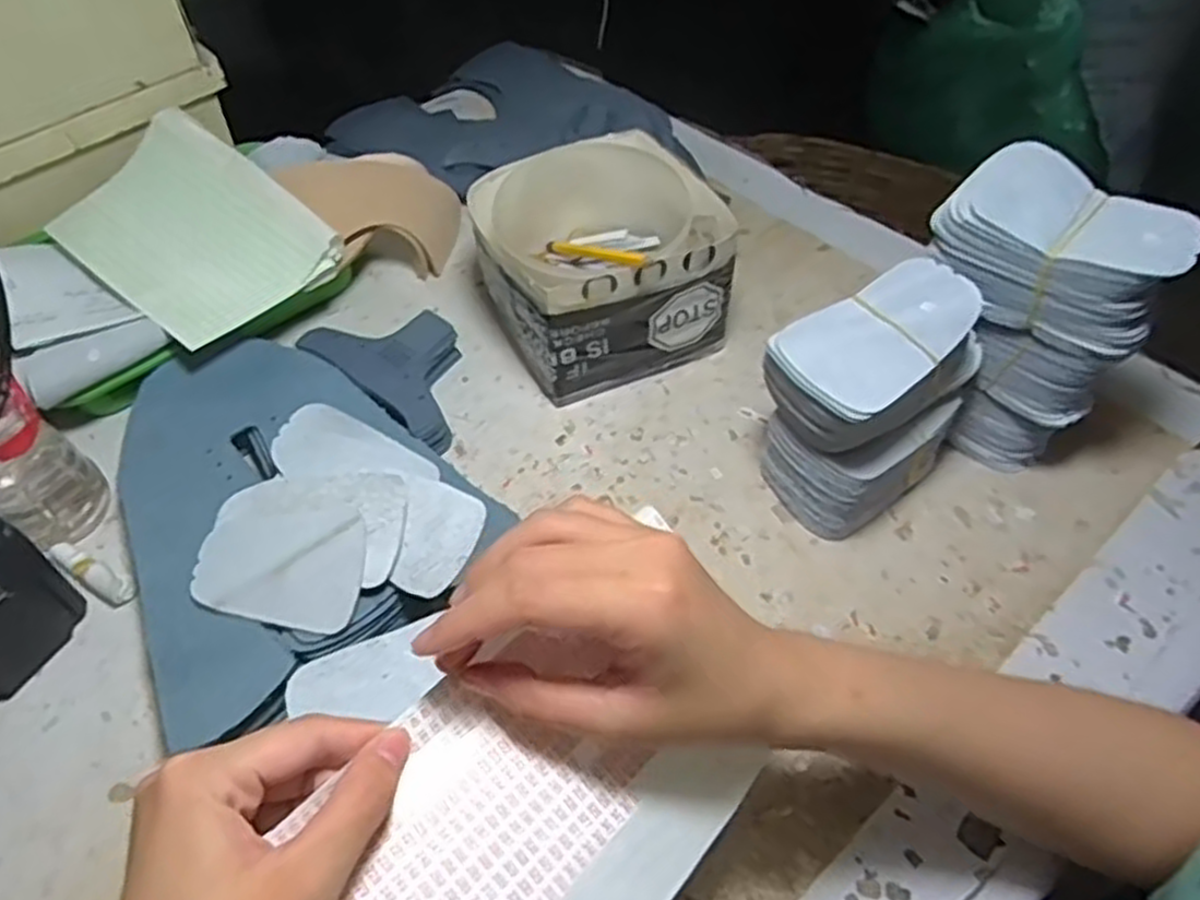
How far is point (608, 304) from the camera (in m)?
0.509
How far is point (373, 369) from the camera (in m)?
0.542
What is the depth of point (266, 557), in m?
0.434
